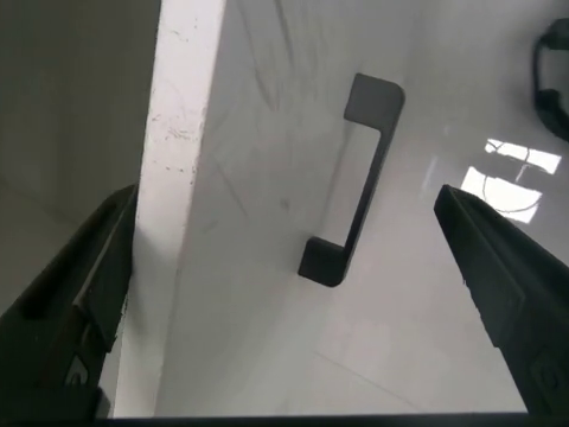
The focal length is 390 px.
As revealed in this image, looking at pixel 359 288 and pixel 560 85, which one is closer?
pixel 560 85

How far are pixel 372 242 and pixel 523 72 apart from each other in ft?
1.04

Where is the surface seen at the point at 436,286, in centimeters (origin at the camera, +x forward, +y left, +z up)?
(62.0, -24.0, -11.6)

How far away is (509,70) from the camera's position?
53.1 centimetres

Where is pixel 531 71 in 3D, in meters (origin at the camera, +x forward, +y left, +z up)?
(0.522, -0.326, 0.187)

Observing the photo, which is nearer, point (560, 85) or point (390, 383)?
point (560, 85)

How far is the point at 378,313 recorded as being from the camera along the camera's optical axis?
2.183 ft

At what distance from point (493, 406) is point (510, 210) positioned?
0.32 meters

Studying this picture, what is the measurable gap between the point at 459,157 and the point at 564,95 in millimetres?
143

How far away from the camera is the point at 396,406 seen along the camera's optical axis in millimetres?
690

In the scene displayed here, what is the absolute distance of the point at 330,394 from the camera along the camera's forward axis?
73.6 cm

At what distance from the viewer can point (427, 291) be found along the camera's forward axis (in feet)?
2.06

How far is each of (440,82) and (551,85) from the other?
13.6 centimetres

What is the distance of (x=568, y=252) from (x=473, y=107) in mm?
240

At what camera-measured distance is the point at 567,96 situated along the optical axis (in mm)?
510

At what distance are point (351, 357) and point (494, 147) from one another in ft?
1.39

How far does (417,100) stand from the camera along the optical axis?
22.93 inches

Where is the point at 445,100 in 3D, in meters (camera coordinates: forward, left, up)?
(0.568, -0.230, 0.163)

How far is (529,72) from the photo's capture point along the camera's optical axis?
1.716 feet

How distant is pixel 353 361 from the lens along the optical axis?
70.2cm
